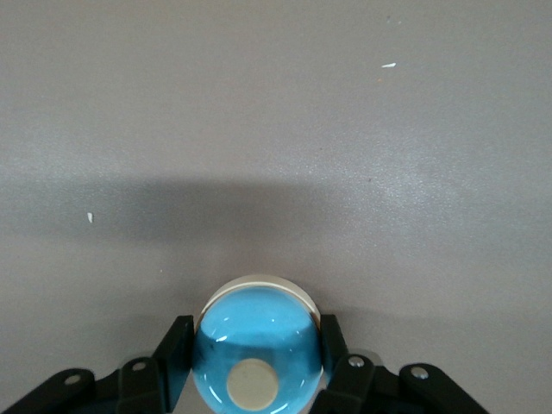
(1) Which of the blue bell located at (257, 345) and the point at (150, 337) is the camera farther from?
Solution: the point at (150, 337)
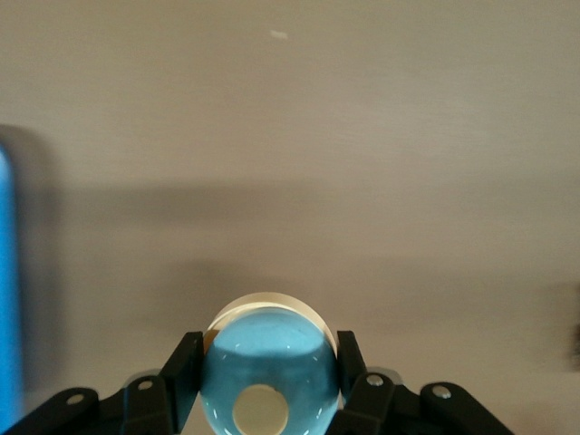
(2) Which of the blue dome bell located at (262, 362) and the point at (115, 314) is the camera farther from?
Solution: the point at (115, 314)
